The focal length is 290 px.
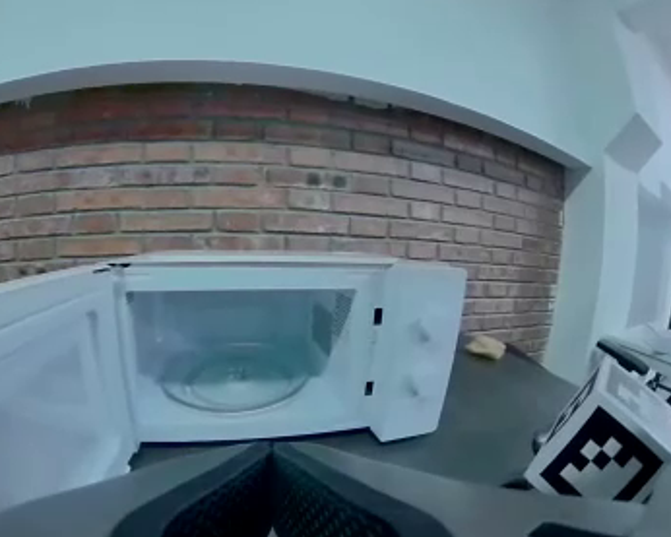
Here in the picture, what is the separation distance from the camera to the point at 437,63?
707mm

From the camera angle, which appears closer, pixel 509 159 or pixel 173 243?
pixel 173 243

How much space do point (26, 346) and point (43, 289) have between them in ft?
0.14

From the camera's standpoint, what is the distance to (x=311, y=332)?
0.54m

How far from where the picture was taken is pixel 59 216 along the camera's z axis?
1.664ft

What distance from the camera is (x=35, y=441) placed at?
0.11 m

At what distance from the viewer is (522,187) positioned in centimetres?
103.6

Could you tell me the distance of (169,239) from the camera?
622mm

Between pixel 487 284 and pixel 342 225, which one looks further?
pixel 487 284

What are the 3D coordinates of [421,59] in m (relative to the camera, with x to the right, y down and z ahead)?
(0.240, -0.532, 0.689)

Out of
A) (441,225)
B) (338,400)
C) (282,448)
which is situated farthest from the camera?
(441,225)

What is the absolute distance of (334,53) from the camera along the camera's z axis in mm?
605

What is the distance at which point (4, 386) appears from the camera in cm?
9.2

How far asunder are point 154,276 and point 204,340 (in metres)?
0.30

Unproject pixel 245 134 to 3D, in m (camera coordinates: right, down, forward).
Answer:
(-0.208, -0.335, 0.671)

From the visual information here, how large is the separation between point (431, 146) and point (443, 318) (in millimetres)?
678

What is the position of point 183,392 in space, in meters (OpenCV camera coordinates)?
(-0.215, 0.181, 0.359)

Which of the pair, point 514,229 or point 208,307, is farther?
point 514,229

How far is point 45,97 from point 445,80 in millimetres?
1019

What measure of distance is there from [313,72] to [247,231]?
1.310 ft

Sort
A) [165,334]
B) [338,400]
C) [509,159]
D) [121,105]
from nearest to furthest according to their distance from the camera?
[338,400] < [165,334] < [121,105] < [509,159]

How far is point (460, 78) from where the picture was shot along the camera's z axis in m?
0.74

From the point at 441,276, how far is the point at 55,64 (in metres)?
0.82
